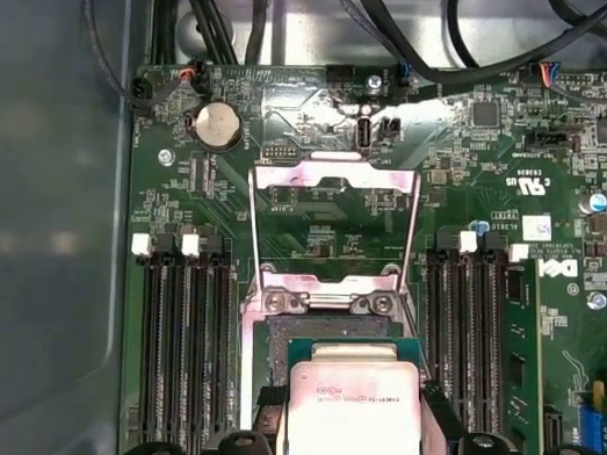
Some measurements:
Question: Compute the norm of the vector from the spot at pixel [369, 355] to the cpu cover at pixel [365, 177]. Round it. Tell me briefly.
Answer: That's roughly 6 cm.

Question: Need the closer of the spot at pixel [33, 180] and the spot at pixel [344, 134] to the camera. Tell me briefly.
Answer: The spot at pixel [33, 180] is in front.

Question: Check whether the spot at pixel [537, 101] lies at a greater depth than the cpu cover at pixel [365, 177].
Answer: yes

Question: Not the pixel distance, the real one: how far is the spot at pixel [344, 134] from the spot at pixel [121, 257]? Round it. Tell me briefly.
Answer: Just about 11 cm.

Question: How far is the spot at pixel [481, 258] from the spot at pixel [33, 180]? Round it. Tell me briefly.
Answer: I'd say 17 cm.

